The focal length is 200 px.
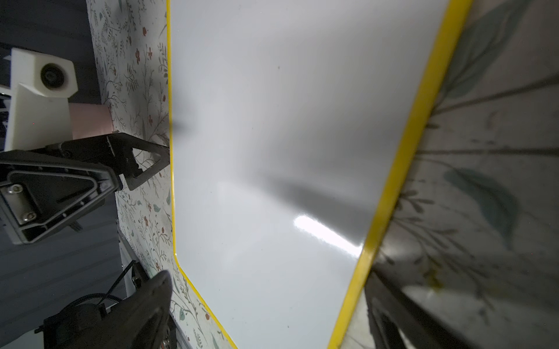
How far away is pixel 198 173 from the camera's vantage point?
0.619 feet

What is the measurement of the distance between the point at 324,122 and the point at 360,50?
3.1cm

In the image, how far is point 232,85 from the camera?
0.14m

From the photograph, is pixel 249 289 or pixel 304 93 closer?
pixel 304 93

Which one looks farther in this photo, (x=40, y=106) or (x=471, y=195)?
(x=40, y=106)

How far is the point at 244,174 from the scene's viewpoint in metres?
0.14

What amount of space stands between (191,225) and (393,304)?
19.9 cm

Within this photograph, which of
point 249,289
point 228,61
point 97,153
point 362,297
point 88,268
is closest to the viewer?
point 362,297

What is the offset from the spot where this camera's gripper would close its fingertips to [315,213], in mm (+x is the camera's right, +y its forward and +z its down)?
(24, 14, -29)

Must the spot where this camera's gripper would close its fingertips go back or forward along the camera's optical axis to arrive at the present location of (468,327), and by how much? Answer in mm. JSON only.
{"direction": "back", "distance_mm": 22}

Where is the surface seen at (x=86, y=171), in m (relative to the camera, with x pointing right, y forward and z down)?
(-0.137, 0.145, 0.000)

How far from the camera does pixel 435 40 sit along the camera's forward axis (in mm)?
67

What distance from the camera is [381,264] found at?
0.296 feet

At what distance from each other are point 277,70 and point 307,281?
0.12 meters

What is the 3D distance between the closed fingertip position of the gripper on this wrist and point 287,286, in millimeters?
44

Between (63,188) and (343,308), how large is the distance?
20.6 centimetres

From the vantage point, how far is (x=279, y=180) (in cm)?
12.2

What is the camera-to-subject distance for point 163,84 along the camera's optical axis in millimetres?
216

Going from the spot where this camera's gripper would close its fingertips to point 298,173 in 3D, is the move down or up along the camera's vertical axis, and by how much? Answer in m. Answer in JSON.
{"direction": "up", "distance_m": 0.050}

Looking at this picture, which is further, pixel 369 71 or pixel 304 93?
pixel 304 93

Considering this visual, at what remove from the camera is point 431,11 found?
2.62 inches

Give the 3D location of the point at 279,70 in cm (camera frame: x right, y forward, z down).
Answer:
(0.5, 10.8, -5.2)

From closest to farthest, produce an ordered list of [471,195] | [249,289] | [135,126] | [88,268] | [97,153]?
[471,195], [249,289], [97,153], [135,126], [88,268]

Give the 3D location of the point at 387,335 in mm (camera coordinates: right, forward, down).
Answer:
(48, 81, 63)

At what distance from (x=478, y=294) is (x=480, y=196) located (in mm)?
33

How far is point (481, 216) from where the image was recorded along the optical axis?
6.6 cm

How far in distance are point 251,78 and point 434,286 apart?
0.13 metres
